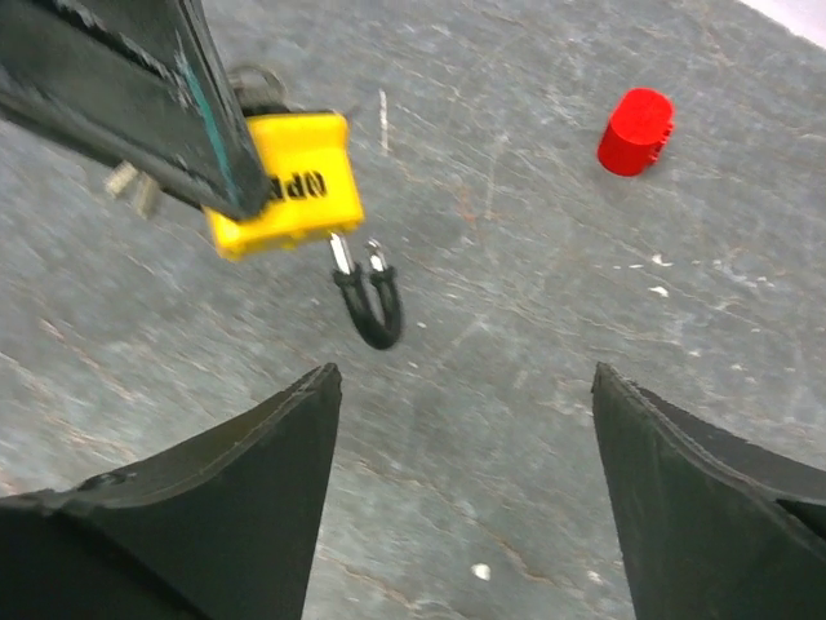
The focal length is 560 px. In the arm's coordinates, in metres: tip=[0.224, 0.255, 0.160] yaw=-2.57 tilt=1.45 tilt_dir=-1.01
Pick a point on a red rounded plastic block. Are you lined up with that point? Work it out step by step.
Red rounded plastic block: pixel (639, 128)
Spot straight below the gripper: (442, 508)
Error right in the picture ≈ 0.130 m
Error up in the picture ≈ 0.250 m
Picture right, in the arm's axes = (cos(yaw), sin(yaw)) = (cos(-2.57), sin(-2.57)) = (-0.841, -0.541)
Picture up, in the arm's axes = (-sin(yaw), cos(yaw)) = (0.541, -0.841)
Move = error right × picture right + error up × picture up = 0.130 × (-0.841, -0.541) + 0.250 × (0.541, -0.841) = (0.026, -0.281) m
New position = tip + move = (0.224, 0.255) + (0.026, -0.281) = (0.250, -0.026) m
Length of the move = √(0.026² + (-0.281)²) = 0.282 m
Lined up (within 0.02 m)? 0.282 ≥ 0.02, so no
